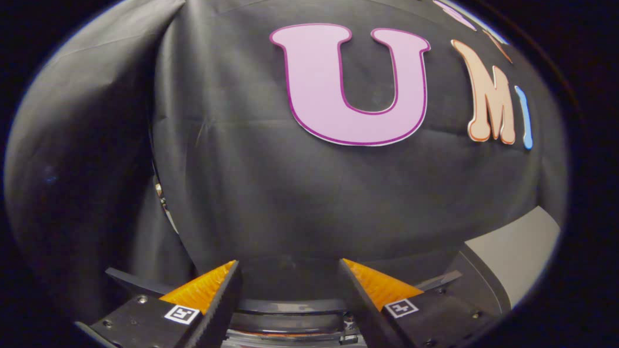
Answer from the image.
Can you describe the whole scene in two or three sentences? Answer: A wide fisheye view shows a dark, wrinkled cloth backdrop with large colourful letters on it, including a pinkish-purple U, a tan M and a blue I. At the bottom, two gripper fingers with orange-yellow wedges and small black-and-white square markers reach into view. A pale grey panel is visible at the lower right.
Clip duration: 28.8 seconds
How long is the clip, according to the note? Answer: The clip is 28.8 seconds long.
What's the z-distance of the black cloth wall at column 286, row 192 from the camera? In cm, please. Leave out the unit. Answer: 38.5
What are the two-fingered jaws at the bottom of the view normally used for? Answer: They are used for grasping and holding objects.
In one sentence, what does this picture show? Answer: It shows a fisheye view from a gripper facing a black cloth backdrop decorated with large colourful letters.
